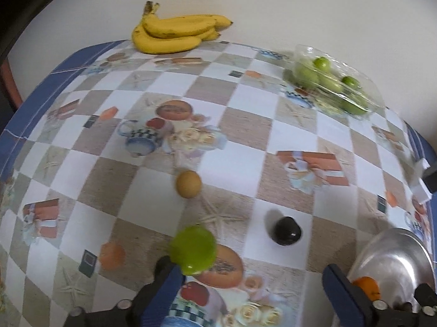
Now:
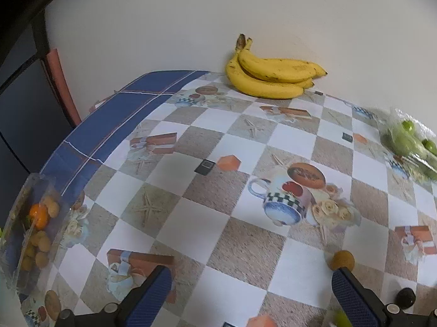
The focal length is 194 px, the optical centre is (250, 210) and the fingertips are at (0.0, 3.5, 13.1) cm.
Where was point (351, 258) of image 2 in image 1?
[197, 179]
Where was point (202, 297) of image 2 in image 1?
[72, 229]
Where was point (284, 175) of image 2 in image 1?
[152, 113]
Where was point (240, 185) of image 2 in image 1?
[112, 129]
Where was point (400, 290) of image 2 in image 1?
[280, 220]
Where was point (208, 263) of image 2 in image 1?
[78, 198]
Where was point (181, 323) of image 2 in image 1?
[60, 254]
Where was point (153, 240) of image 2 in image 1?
[48, 189]
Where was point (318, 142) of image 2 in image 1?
[197, 81]
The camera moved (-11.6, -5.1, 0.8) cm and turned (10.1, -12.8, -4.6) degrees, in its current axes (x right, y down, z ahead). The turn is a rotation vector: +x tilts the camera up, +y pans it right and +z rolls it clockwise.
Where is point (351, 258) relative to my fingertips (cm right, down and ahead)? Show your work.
Same point in image 1: (197, 179)
Lens distortion: too large to triangulate
Depth by eye ≈ 17.6 cm
Right of the camera ≈ 10.5 cm
Down from the camera ≈ 5.0 cm
From the fingertips = (right, down, depth) − fingertips = (10.5, 5.0, 17.6) − (0.0, 3.5, 13.1) = (10.5, 1.5, 4.5) cm
Between the fingers? no
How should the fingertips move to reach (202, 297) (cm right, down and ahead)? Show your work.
Same point in image 1: (72, 229)
Lens distortion: too large to triangulate
Depth by eye ≈ 17.4 cm
Right of the camera ≈ -4.7 cm
Down from the camera ≈ 8.6 cm
From the fingertips = (right, down, depth) − fingertips = (-4.7, 8.6, 17.4) − (0.0, 3.5, 13.1) = (-4.7, 5.1, 4.3) cm
Between the fingers? no
